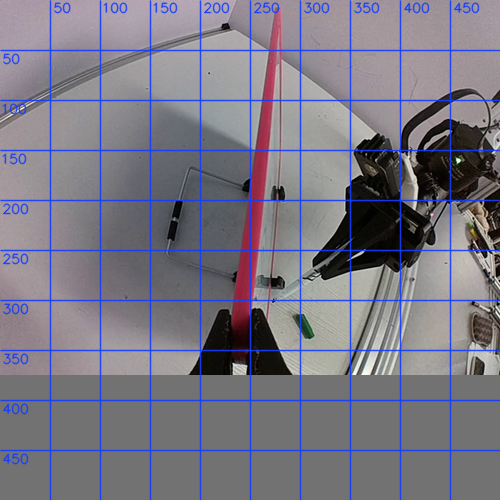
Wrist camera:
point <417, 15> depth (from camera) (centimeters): 51.2
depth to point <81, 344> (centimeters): 23.8
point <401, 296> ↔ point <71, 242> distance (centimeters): 57.9
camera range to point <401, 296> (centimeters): 43.0
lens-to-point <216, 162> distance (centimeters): 46.6
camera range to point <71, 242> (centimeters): 30.3
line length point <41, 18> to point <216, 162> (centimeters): 42.5
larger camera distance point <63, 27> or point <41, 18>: point <63, 27>
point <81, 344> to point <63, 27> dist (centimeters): 52.6
